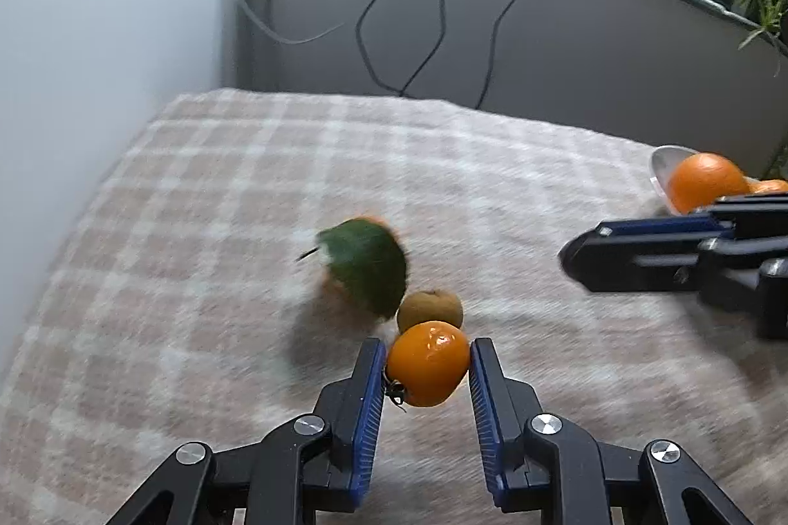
Determine the physical width of the small orange-green fruit at column 429, row 356. I need it in metres. Tell me briefly.
Answer: Probably around 0.022 meters.
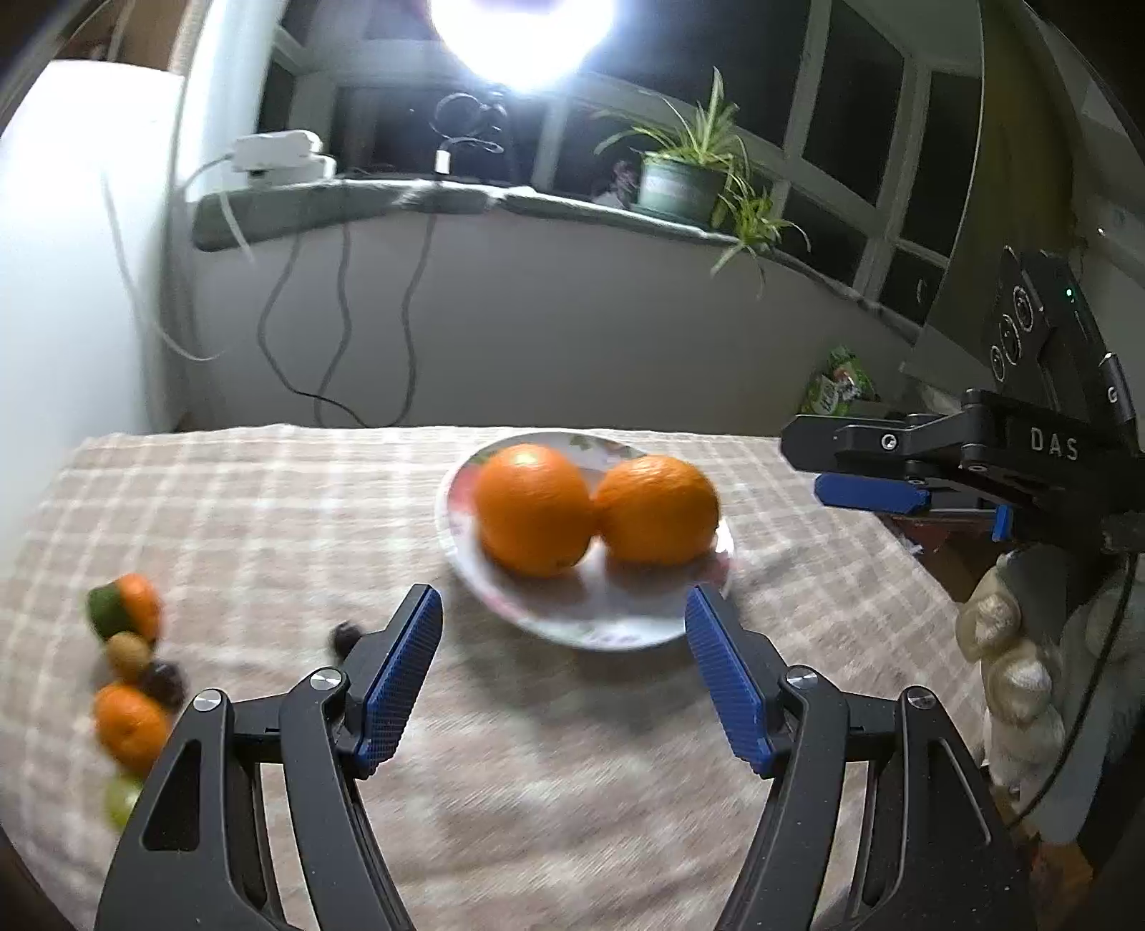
Determine the physical width of the large orange at column 530, row 495. I need it in metres. Tell me briefly.
Answer: Probably around 0.060 meters.
